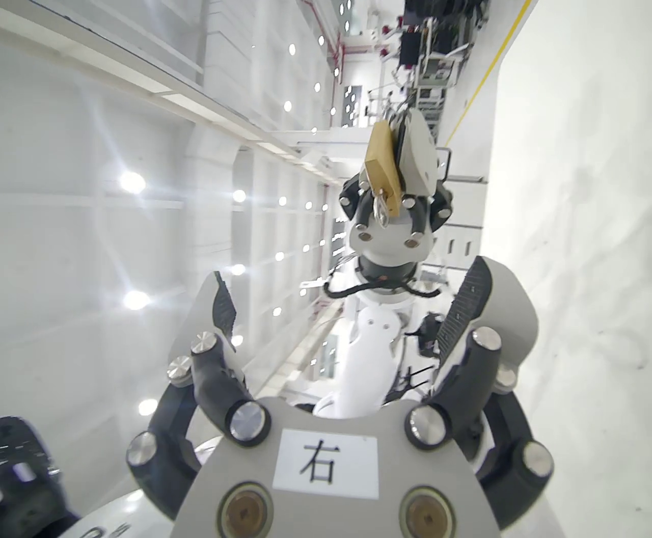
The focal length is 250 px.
- what is distance of pixel (108,227) to the camera
I need it in m.
- 2.81m
- Tell me which of the brass padlock at (383,162) and pixel (123,107) sits nearer to the lens.
- The brass padlock at (383,162)
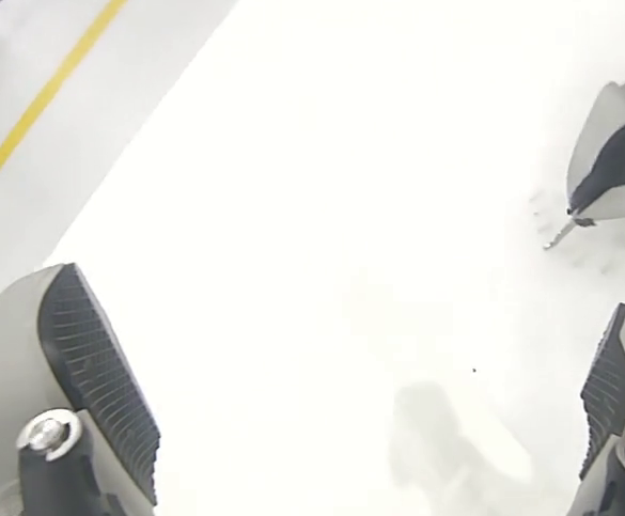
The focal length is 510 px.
- what is distance of the key at (559,236) to the camera
I need it in m.
- 0.26m
- Tell me which of pixel (183,19) and pixel (329,5) sits nearer to the lens.
- Pixel (329,5)
